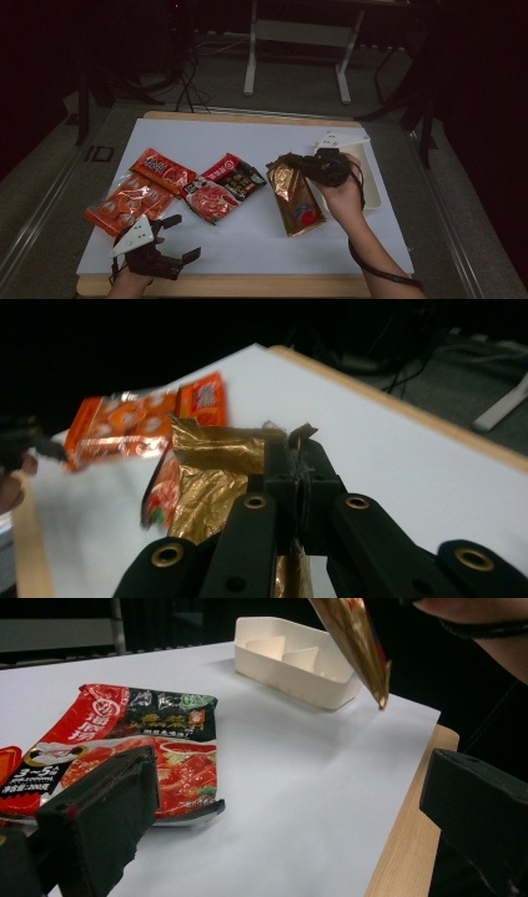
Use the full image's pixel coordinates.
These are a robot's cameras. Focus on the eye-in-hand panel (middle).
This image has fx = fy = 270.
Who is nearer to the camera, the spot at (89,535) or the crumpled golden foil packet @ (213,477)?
the crumpled golden foil packet @ (213,477)
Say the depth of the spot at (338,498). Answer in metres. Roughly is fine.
~0.08m
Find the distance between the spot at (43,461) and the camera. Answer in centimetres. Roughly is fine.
~43cm
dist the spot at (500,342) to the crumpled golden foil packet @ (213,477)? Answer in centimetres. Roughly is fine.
~225cm
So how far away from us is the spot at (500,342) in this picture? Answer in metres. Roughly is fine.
~1.68m
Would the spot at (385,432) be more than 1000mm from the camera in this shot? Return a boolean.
false
